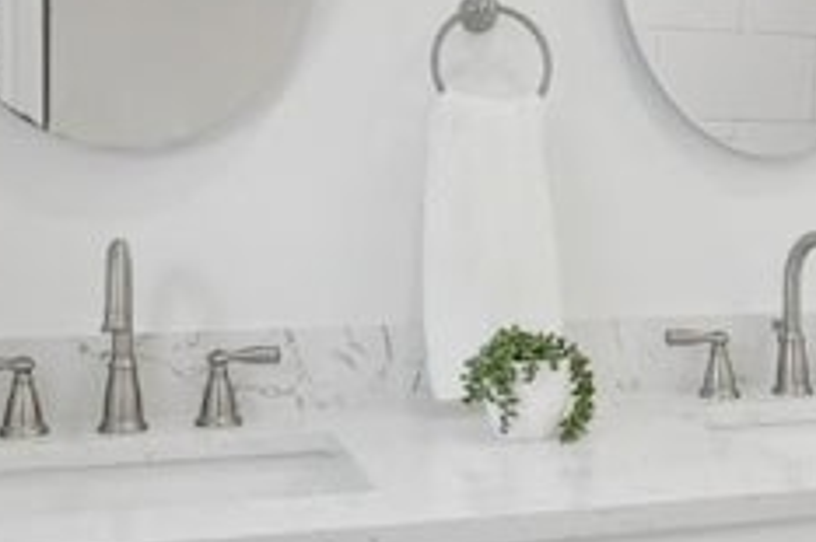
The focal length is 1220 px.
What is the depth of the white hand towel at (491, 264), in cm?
157.3
